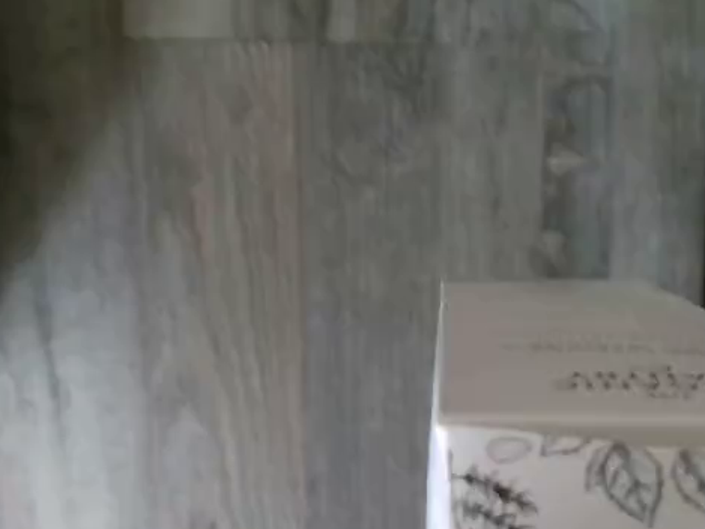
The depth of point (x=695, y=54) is fifty centimetres.
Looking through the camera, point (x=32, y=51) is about fifty-three centimetres away.
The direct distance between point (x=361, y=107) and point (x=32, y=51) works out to nineteen centimetres.
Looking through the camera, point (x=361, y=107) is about fifty-two centimetres away.
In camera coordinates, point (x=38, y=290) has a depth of fifty-six centimetres.
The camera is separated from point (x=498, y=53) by fifty-one centimetres.
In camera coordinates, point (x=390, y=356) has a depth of fifty-five centimetres.
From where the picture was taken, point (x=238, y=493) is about fifty-seven centimetres away.
